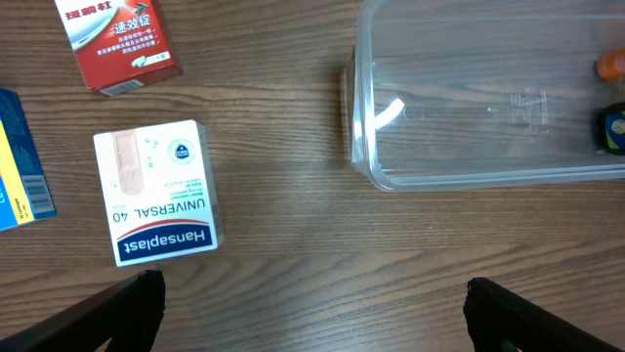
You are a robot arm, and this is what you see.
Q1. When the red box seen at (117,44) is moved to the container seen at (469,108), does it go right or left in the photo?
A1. Right

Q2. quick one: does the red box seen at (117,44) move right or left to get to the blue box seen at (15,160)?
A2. Left

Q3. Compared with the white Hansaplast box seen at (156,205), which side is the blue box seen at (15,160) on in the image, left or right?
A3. Left

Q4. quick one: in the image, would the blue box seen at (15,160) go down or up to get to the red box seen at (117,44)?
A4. Up

